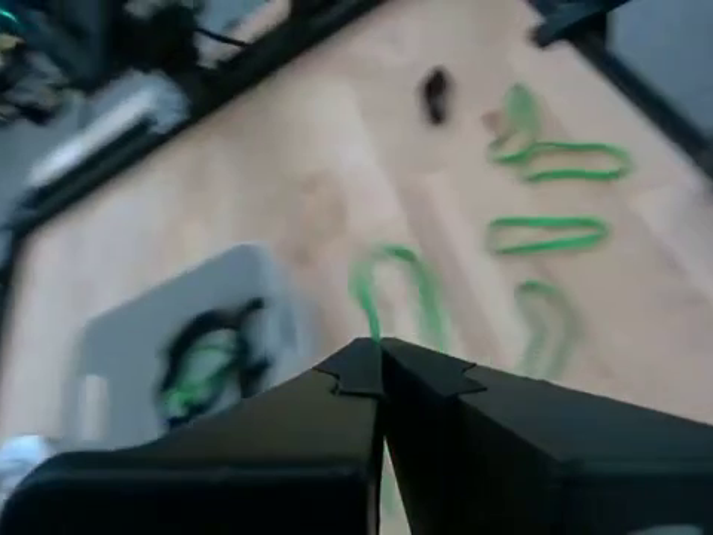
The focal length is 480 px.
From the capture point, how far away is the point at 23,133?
10.363ft

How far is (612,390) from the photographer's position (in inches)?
11.19

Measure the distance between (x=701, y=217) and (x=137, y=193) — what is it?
0.59m

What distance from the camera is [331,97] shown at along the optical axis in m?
0.53

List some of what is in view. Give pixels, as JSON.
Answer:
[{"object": "thin light-green rubber band", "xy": [391, 294]}]

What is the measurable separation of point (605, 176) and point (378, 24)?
334 mm

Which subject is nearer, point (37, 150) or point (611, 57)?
point (611, 57)

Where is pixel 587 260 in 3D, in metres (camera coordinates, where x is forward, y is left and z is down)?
(0.325, -0.152, -0.004)

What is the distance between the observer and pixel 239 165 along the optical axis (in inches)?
21.33

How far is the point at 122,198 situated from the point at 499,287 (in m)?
0.51

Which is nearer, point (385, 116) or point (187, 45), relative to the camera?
point (385, 116)

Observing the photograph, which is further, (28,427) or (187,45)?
(187,45)

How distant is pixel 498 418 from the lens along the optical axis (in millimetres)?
56

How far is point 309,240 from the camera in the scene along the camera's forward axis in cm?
44.1

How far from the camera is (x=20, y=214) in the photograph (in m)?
0.69

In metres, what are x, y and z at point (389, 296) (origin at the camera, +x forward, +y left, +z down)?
(0.377, -0.025, 0.023)

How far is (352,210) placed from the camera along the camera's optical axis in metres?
0.43

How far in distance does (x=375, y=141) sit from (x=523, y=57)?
0.488 ft
